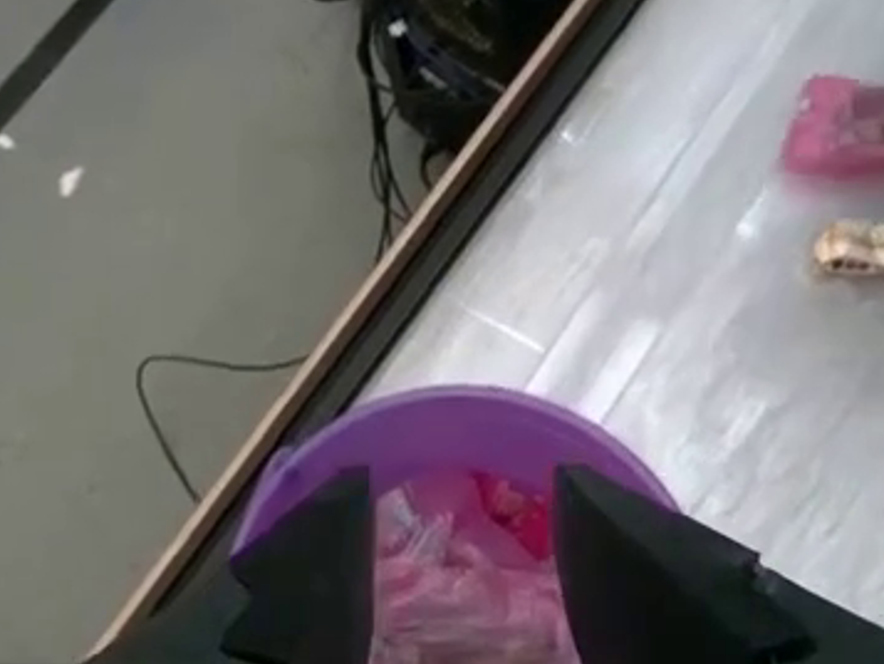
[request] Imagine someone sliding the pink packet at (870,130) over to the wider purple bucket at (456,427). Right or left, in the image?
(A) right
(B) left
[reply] (B)
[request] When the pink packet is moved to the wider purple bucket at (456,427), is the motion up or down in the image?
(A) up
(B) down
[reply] (B)
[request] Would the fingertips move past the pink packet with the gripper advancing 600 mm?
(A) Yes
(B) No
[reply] (A)
